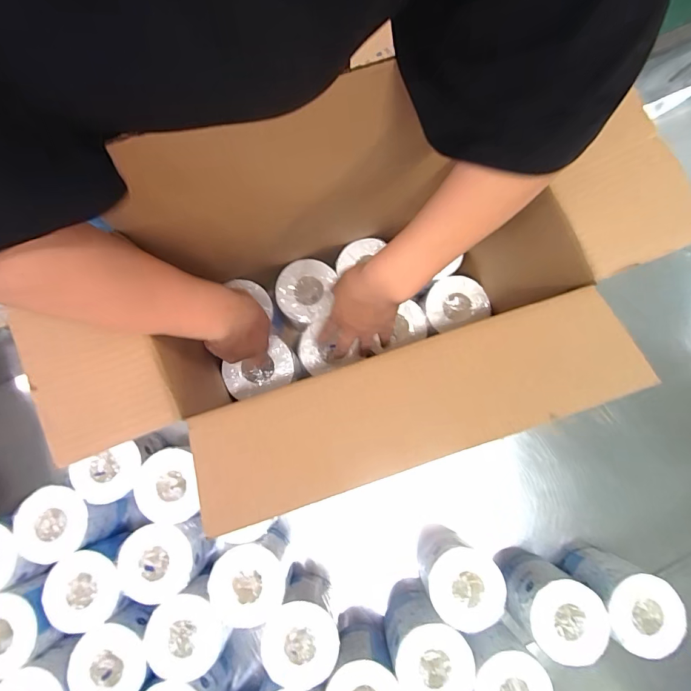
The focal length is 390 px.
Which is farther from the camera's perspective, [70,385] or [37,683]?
[37,683]

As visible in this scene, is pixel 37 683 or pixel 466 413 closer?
pixel 466 413

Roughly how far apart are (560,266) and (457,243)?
14.4 cm

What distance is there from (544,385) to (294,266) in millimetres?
386

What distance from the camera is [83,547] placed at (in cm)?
52.8

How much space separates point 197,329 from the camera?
35.6 cm

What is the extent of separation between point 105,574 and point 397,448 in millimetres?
470

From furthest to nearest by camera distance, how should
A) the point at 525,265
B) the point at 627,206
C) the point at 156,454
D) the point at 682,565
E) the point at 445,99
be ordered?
1. the point at 682,565
2. the point at 156,454
3. the point at 525,265
4. the point at 627,206
5. the point at 445,99

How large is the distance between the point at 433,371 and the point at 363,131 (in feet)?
0.745

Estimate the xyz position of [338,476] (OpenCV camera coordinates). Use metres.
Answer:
(-0.006, 0.107, 0.321)

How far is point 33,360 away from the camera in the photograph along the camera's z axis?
0.332 meters

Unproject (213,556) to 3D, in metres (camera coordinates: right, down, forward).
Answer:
(-0.204, 0.326, 0.602)

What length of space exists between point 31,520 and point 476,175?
0.688 meters

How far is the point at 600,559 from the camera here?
573mm

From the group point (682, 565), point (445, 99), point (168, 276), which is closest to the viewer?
point (445, 99)

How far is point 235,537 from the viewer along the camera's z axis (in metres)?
0.515

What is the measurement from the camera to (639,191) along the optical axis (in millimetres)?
360

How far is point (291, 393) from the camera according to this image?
34.8cm

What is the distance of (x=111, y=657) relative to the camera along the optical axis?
0.496 m

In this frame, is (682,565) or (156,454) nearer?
(156,454)

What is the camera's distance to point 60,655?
21.39 inches

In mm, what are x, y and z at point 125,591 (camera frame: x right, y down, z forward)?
(-291, 326, 517)

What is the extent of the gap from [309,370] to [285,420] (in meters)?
0.223
